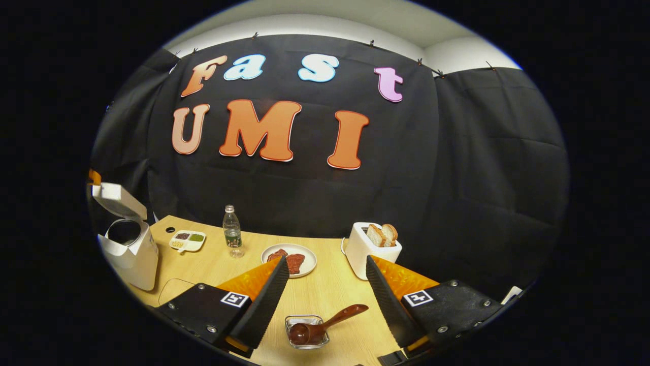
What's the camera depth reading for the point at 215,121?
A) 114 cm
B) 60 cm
B
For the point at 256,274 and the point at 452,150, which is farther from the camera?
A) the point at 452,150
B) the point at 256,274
A
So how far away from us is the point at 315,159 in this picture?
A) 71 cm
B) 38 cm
A
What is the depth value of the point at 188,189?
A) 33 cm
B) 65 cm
B
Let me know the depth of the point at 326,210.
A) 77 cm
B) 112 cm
A
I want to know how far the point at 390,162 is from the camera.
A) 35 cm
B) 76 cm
B
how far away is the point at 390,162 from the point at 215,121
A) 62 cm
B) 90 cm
B
